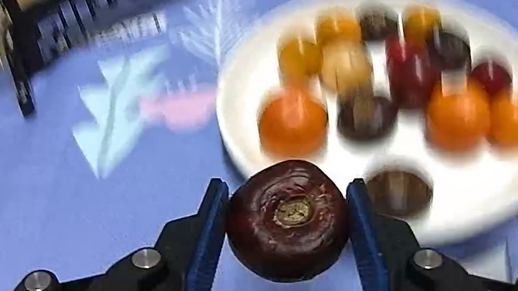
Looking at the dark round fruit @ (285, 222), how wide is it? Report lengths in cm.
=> 3.9 cm
